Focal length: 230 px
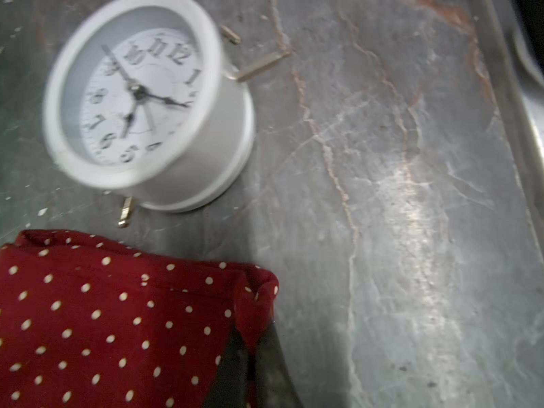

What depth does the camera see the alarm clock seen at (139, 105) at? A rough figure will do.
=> 92 millimetres.
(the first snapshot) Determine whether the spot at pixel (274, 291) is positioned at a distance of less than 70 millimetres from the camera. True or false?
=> False.
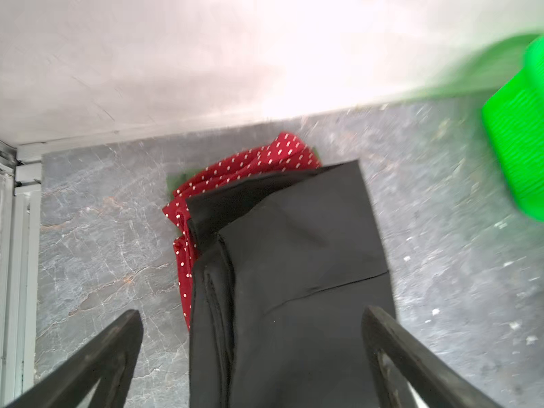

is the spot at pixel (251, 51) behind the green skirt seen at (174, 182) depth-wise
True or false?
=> False.
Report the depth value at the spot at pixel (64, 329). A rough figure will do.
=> 245 millimetres.
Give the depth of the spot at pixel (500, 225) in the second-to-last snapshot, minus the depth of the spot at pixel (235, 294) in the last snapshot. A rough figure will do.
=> -99 millimetres.
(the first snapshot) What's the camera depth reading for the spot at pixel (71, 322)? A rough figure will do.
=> 106 millimetres.
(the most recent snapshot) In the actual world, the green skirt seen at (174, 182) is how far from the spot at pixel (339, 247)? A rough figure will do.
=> 222 millimetres.
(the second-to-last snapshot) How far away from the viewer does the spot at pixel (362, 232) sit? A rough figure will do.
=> 108 millimetres.
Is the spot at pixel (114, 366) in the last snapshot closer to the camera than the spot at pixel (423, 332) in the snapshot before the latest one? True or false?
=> True.
